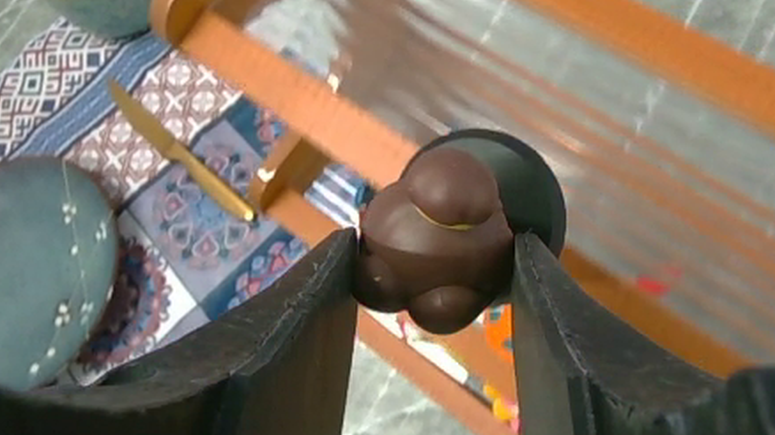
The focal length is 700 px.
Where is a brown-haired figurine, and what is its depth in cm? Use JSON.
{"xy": [437, 243], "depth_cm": 12.8}
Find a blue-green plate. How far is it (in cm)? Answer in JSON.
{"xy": [13, 266], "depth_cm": 59.7}
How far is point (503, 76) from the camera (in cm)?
25.2
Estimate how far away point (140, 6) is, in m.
0.628
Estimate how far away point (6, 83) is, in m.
0.677
